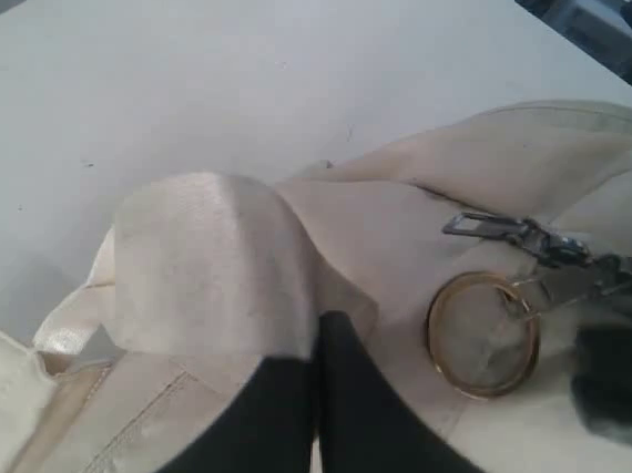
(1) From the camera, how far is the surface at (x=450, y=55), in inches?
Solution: Approximately 21.2 inches
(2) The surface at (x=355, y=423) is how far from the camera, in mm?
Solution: Approximately 76 millimetres
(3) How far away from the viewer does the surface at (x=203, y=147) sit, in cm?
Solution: Approximately 41.9 centimetres
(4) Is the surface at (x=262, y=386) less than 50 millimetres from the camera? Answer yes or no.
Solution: No
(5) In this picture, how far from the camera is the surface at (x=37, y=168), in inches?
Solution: Approximately 14.8 inches
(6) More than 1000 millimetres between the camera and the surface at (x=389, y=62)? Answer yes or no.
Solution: No
